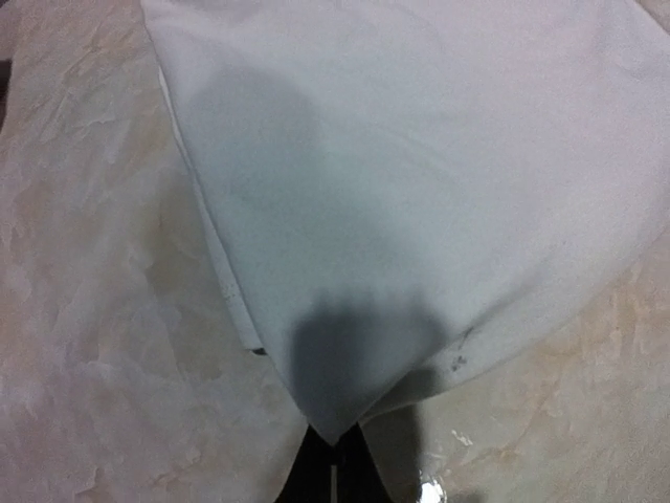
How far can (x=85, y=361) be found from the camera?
0.123 m

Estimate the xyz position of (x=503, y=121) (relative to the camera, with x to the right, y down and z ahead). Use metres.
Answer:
(0.075, -0.055, 0.139)

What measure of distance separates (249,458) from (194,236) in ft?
0.289

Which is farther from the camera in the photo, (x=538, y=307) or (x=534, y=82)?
(x=534, y=82)

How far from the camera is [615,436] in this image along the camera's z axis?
108 millimetres

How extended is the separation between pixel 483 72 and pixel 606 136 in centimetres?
7.1

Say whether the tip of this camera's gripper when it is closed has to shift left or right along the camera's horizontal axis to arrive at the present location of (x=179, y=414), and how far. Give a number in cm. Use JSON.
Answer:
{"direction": "left", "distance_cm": 5.9}

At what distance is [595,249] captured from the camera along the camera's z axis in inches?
4.89

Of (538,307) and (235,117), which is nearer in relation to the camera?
(538,307)

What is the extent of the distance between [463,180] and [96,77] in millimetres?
201

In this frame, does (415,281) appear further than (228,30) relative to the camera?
No

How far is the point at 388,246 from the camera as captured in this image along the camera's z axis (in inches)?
5.11

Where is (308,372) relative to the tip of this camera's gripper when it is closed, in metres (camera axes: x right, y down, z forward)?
(-0.009, -0.009, 0.025)

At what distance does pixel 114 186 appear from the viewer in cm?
14.0

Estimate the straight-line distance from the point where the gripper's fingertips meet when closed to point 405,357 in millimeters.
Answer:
39

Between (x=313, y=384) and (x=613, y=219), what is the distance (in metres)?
0.146

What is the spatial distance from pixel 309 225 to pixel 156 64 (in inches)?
4.89

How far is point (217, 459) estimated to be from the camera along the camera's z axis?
11.4 centimetres

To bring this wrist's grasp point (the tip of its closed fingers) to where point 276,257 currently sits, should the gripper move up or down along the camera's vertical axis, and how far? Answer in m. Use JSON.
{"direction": "up", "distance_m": 0.049}

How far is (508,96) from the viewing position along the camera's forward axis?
0.142m

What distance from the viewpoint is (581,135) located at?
13.6cm

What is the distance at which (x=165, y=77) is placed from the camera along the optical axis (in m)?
0.151

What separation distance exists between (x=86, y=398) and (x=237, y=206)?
0.353ft

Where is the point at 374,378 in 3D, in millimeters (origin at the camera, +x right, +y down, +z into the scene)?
(14, 46, 117)

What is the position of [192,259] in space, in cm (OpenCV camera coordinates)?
(-5.5, 0.5, 13.2)
